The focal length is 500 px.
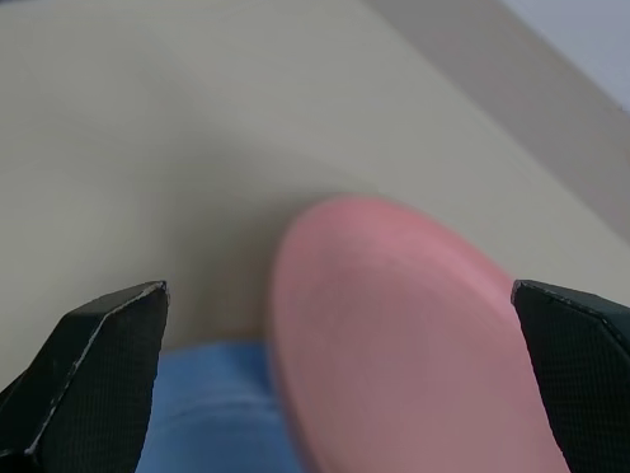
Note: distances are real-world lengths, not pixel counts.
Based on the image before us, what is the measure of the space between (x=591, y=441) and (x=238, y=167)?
0.667 ft

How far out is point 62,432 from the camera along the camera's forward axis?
0.193 feet

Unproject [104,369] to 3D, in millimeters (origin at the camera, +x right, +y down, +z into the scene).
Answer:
(-30, 19, 70)

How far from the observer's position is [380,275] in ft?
0.798

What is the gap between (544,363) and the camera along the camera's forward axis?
0.299 feet

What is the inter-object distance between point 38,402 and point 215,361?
0.111 meters

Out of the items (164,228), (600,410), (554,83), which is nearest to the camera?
(600,410)

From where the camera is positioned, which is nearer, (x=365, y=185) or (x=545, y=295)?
(x=545, y=295)

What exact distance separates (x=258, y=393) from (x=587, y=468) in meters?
0.115

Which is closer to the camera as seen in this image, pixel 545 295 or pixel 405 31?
pixel 545 295

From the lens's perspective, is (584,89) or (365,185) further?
(584,89)

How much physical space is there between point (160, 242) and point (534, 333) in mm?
153

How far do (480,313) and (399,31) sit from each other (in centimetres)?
26.6

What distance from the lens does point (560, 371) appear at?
0.279ft

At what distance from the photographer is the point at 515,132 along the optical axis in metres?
0.417

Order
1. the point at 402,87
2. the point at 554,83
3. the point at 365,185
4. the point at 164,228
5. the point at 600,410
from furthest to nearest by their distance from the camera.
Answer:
the point at 554,83, the point at 402,87, the point at 365,185, the point at 164,228, the point at 600,410

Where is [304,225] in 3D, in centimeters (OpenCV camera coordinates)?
(-0.5, -0.5, 21.8)

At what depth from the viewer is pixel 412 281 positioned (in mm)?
254

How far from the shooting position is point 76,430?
61 millimetres

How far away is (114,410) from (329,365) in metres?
0.130

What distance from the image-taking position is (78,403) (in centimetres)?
6.2

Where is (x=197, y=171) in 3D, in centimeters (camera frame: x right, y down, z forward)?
(-5.6, -3.1, 23.8)

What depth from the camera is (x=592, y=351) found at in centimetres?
7.6
